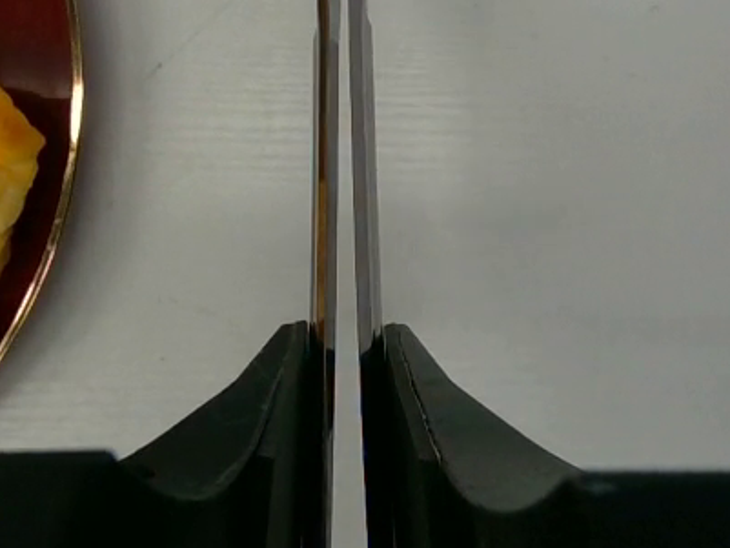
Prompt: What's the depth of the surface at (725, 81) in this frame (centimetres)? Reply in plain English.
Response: Along the camera's viewing axis, the surface at (725, 81) is 23.9 centimetres out.

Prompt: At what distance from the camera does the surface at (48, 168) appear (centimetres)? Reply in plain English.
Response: The z-distance from the camera to the surface at (48, 168) is 21.7 centimetres.

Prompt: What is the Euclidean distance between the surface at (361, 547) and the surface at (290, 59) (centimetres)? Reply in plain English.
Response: The real-world distance between the surface at (361, 547) and the surface at (290, 59) is approximately 16.9 centimetres.

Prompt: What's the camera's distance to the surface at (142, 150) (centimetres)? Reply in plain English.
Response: Seen from the camera, the surface at (142, 150) lies at a depth of 23.6 centimetres.

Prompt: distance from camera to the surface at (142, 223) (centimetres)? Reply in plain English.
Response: Along the camera's viewing axis, the surface at (142, 223) is 23.9 centimetres out.

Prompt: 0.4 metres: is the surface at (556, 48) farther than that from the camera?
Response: No.

